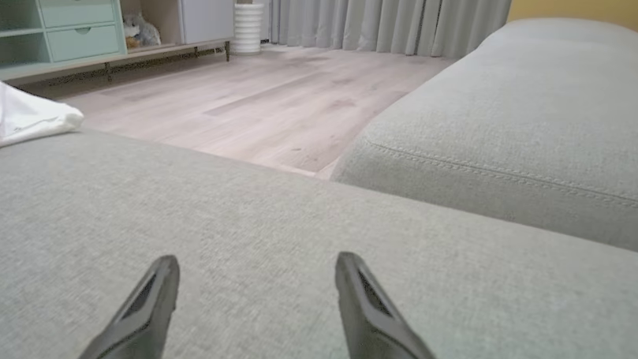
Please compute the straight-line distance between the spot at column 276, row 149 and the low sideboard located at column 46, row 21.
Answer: Best guess: 51.5 in.
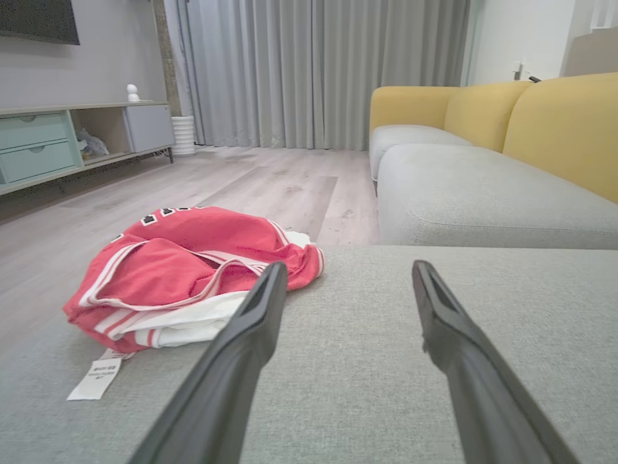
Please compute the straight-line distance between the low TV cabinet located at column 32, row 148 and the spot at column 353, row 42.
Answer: Best guess: 111.6 in.
